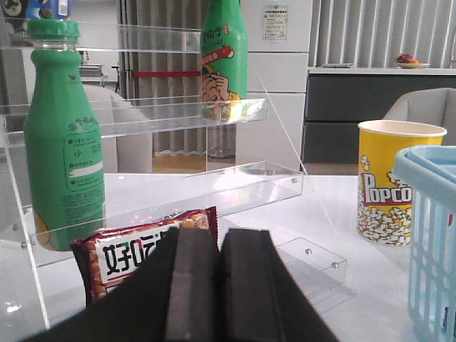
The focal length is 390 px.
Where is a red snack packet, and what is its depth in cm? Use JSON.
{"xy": [106, 256], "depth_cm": 33.2}
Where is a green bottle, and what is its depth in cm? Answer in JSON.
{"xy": [61, 128], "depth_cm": 33.5}
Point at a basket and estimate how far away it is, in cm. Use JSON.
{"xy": [436, 171], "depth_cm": 32.7}
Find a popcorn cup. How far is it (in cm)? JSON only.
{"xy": [384, 211], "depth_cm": 58.5}
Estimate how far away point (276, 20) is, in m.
3.231
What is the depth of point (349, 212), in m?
0.727
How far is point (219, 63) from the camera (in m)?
0.510
